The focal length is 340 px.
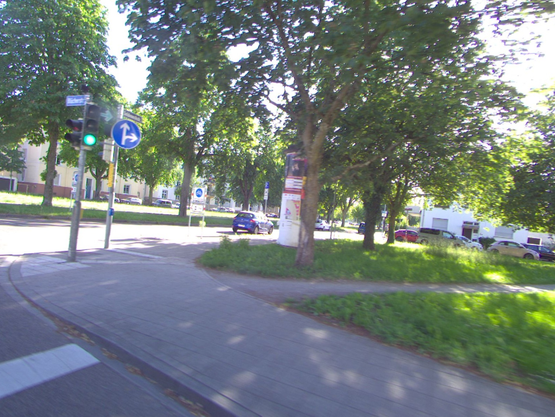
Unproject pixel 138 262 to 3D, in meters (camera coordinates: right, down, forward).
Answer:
(-3.08, 1.14, 7.38)

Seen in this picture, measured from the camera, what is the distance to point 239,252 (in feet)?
30.4

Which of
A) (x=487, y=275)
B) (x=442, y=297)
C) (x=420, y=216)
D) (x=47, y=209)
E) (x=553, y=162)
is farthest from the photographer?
(x=420, y=216)

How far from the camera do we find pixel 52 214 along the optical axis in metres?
17.1

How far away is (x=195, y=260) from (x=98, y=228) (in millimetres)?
8117

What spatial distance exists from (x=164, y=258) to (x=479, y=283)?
361 inches

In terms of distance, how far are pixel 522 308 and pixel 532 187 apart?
709 inches

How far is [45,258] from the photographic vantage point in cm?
690

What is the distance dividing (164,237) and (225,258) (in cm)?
656

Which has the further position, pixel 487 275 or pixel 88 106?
pixel 487 275

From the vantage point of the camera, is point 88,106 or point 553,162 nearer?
point 88,106

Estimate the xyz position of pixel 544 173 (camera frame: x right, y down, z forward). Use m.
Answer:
(15.20, -1.90, 20.51)

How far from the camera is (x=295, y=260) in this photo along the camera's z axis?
28.3ft

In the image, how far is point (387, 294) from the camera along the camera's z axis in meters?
6.12

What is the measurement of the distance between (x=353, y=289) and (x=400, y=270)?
11.2 feet

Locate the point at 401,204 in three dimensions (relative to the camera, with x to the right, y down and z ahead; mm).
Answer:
(9536, -253, 27056)

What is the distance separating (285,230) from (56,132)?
15202mm

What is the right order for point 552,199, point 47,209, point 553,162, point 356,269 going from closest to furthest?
point 356,269 → point 47,209 → point 553,162 → point 552,199

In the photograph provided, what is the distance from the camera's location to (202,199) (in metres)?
14.6

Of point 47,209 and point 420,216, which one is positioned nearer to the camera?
point 47,209

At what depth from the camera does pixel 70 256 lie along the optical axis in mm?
6715

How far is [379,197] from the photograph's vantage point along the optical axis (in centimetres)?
1771

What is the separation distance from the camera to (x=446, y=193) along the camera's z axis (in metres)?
22.2
